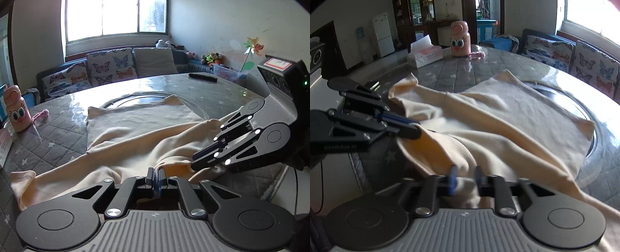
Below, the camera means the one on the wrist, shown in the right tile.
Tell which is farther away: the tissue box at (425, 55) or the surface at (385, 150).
the tissue box at (425, 55)

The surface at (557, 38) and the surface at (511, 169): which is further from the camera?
the surface at (557, 38)

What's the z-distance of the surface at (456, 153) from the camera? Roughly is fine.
17 cm

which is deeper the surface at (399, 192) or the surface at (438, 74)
the surface at (438, 74)

